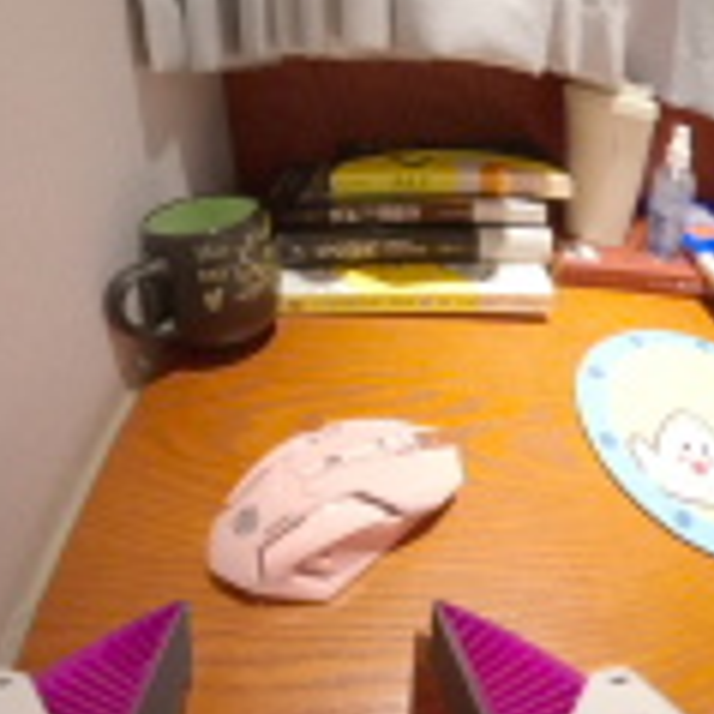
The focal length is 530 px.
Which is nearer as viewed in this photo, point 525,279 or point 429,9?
point 429,9

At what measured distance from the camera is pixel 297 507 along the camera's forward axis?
210mm

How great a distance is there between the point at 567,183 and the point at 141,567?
41.6 cm

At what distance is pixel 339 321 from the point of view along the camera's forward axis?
0.396 meters

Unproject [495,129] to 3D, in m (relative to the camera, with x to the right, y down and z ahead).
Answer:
(0.153, -0.248, 0.518)

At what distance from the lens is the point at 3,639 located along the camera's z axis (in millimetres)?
175

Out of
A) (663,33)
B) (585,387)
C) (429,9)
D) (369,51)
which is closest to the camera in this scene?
(429,9)

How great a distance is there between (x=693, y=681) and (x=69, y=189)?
0.400 m

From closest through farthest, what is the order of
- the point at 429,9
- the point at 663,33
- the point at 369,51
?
the point at 429,9, the point at 369,51, the point at 663,33

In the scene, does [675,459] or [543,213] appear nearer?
[675,459]

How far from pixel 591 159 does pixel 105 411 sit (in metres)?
0.442

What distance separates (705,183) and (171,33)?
603 millimetres

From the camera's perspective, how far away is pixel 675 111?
0.473m

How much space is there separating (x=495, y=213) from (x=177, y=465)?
0.987ft

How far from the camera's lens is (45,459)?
0.230m

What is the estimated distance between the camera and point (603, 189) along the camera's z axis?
42.7 centimetres

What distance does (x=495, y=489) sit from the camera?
26.2cm

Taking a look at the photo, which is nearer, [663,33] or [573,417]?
[573,417]

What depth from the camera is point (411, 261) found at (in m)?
0.413

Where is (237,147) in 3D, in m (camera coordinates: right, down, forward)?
(-0.127, -0.237, 0.542)

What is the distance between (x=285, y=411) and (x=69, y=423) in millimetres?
128

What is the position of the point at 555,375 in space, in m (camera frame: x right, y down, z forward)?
(0.135, 0.010, 0.339)

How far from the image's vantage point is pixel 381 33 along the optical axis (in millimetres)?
282
